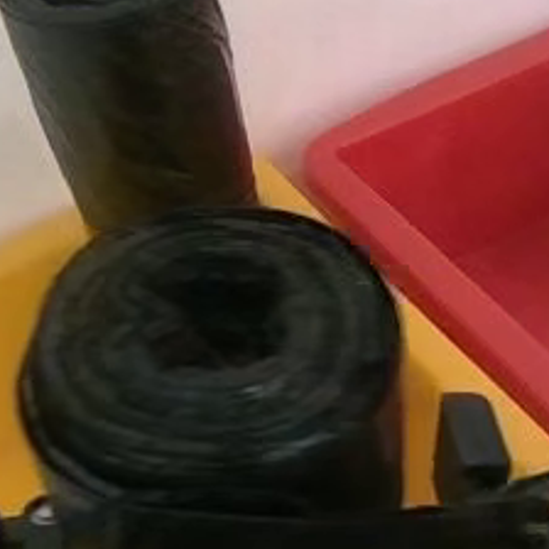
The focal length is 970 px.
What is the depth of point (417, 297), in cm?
25.4
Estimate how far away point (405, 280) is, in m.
0.258
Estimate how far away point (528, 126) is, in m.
0.329
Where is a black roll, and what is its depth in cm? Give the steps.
Location: (109, 1)
Endpoints: (31, 91), (229, 45)
Apparent size = sqrt((229 - 31)^2 + (91 - 45)^2) = 203 px
True size ≈ 4.0 cm
Distance from the camera = focal length * true size / apparent size = 970 * 4.0 / 203 = 19.1 cm
